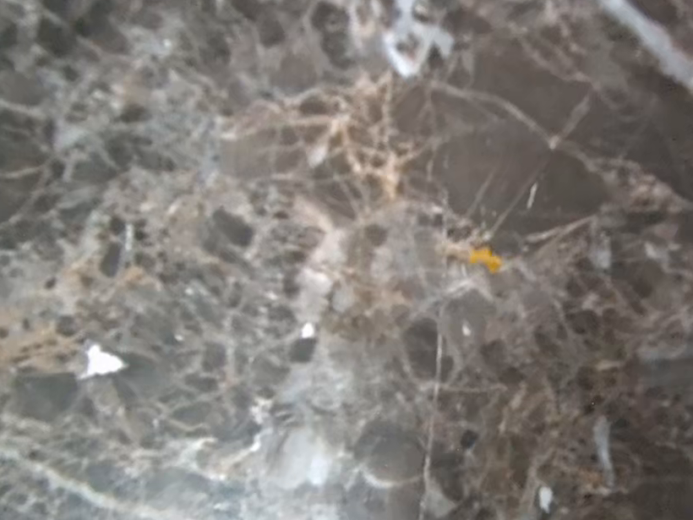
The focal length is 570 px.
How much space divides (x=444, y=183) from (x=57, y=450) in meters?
0.084

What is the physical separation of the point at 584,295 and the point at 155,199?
7.7 centimetres

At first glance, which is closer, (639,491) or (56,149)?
(639,491)

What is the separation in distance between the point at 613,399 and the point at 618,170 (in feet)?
0.120

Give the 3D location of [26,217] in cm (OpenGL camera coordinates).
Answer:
(-5.4, 0.5, -12.1)

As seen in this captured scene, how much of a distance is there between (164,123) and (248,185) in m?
0.018

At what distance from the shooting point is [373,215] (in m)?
0.104

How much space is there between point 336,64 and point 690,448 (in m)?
0.087

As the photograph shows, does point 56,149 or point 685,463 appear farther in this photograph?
point 56,149

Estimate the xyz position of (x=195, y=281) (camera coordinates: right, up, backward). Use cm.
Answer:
(-2.5, -0.5, -11.2)

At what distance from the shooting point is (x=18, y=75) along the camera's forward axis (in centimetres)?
12.3

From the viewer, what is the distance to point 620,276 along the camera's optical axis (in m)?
0.091

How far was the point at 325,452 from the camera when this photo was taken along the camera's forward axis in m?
0.103

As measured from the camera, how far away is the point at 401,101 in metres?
0.104

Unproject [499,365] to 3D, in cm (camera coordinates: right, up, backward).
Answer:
(2.7, -1.7, -9.5)

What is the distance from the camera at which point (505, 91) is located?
3.89 inches

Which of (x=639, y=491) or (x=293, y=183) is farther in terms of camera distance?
(x=293, y=183)

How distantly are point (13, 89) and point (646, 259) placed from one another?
11.4 centimetres

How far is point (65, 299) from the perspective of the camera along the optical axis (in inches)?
4.64

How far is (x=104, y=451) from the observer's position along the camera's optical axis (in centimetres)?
11.4

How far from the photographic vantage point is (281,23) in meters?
0.110
